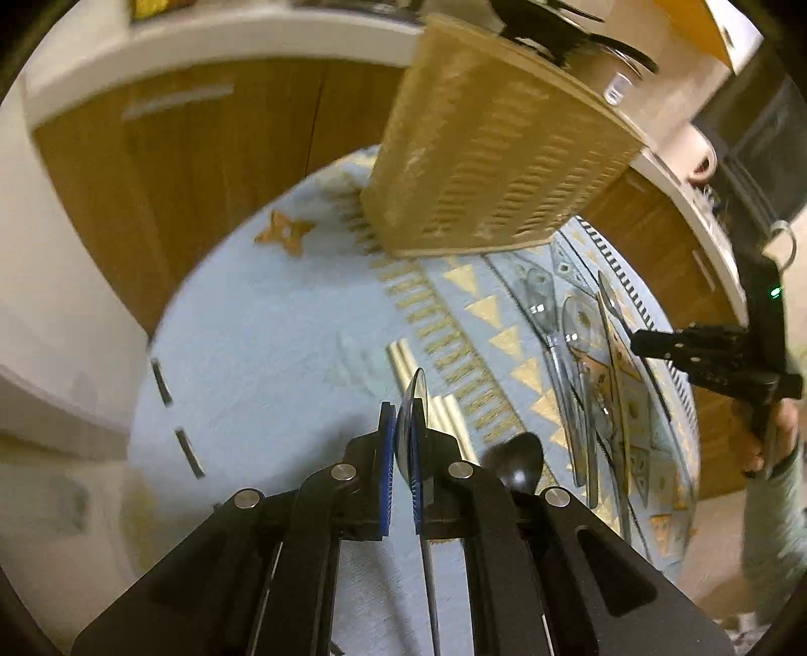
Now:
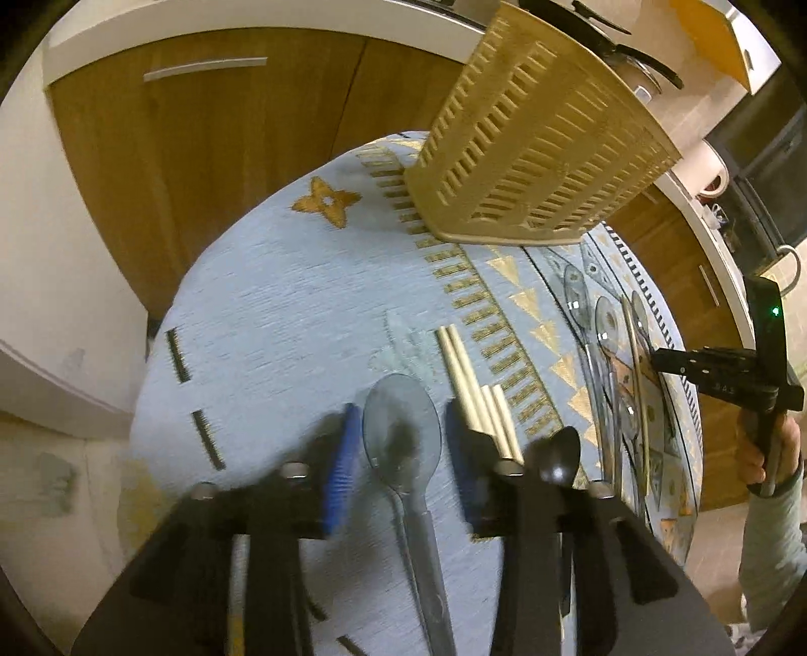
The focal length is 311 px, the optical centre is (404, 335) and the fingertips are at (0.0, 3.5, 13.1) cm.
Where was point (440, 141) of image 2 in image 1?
[388, 160]
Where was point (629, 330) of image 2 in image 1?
[605, 327]
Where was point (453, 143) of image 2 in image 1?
[397, 161]
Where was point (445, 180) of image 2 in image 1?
[394, 199]
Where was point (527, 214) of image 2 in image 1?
[480, 223]
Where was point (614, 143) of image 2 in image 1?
[562, 142]
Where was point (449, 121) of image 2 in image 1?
[394, 139]
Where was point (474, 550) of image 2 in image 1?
[434, 553]
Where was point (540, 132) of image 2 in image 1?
[482, 140]
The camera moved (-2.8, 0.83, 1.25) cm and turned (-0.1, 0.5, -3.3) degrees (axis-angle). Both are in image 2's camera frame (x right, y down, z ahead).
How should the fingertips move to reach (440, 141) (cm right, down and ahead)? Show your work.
In image 1: (388, 160)
Lens distortion: too large to triangulate
Depth by eye ≈ 17.0 cm
Right of the camera ≈ 2.3 cm
Down from the camera ≈ -12.4 cm
Offset = (right, down, depth) - fingertips = (2.3, -12.4, 17.0) - (0.0, 3.5, 13.1) = (2.3, -15.9, 3.9) cm
Between the fingers? no
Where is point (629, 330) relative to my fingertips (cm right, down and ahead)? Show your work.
In image 1: (605, 327)
Lens distortion: too large to triangulate
Depth by eye ≈ 25.8 cm
Right of the camera ≈ 23.2 cm
Down from the camera ≈ -0.5 cm
Offset = (right, down, depth) - fingertips = (23.2, -0.5, 25.8) - (0.0, 3.5, 13.1) = (23.2, -4.0, 12.7) cm
Between the fingers? no
